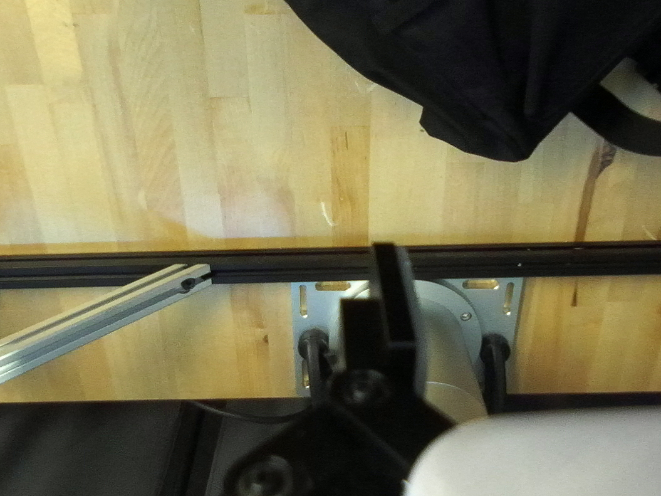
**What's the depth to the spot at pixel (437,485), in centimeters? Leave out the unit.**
8.1

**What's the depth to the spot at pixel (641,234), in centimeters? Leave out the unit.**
51.5

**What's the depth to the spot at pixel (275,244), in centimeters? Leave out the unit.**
51.9

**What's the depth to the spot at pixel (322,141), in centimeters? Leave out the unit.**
47.8

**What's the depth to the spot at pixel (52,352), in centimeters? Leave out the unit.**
42.3

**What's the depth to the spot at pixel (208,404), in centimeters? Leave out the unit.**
60.7

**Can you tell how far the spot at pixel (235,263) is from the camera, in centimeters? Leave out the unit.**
51.1

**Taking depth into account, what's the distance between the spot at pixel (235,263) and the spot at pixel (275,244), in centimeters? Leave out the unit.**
3.5

